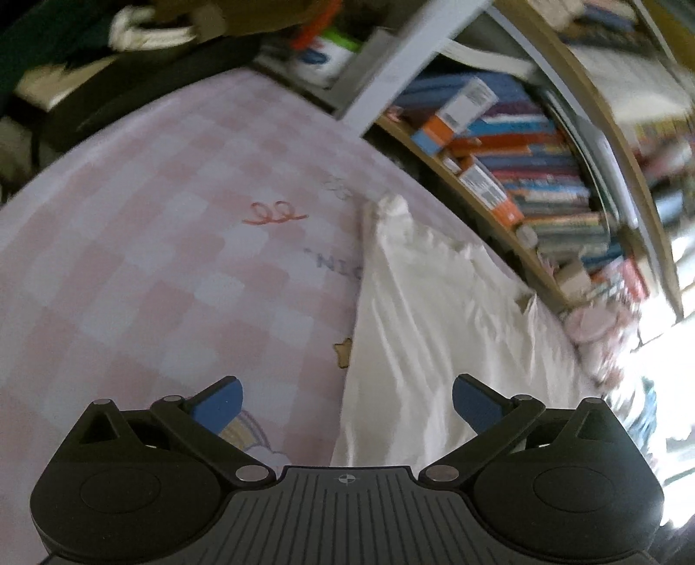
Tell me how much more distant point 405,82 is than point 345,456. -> Around 19.4 centimeters
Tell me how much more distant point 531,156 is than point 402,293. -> Around 18.7 centimeters
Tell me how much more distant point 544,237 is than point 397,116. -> Around 14.3 centimeters
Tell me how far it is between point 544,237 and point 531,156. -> Around 18.5 centimeters
